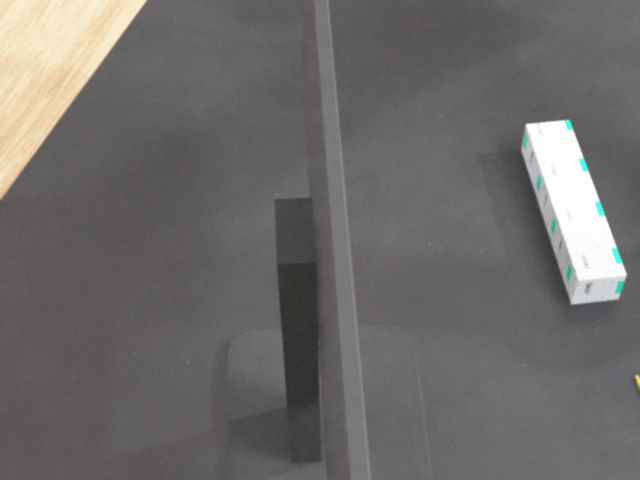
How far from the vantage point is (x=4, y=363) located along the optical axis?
0.989 meters

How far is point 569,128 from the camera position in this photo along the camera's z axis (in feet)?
3.643

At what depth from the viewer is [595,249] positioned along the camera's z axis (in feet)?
3.322

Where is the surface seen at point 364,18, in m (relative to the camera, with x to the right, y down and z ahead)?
(0.052, -0.258, 1.281)

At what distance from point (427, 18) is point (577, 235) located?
14.89 inches

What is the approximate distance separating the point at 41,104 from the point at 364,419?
1.831 m

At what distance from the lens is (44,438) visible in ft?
3.088

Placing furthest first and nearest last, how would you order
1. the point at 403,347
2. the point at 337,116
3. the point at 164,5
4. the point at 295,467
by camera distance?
1. the point at 164,5
2. the point at 403,347
3. the point at 295,467
4. the point at 337,116

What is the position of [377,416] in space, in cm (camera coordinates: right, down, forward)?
(4.9, 15.0, 93.9)

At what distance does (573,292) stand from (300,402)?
0.311 metres

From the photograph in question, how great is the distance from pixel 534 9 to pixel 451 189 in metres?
0.303

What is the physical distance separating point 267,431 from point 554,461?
0.242 m

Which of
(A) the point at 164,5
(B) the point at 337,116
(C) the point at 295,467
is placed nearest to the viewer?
(B) the point at 337,116

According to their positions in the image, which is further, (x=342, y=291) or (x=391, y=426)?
(x=391, y=426)

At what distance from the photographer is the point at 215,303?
1.028 m

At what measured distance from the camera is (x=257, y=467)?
0.910m

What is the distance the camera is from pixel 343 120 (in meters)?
1.177

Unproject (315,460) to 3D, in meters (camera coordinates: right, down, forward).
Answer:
(-0.004, 0.182, 0.911)

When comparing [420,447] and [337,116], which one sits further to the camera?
[420,447]

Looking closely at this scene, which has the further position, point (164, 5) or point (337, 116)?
point (164, 5)

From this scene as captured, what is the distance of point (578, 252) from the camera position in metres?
1.011

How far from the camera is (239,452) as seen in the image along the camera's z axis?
91.9 cm

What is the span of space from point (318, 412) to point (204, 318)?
0.207m
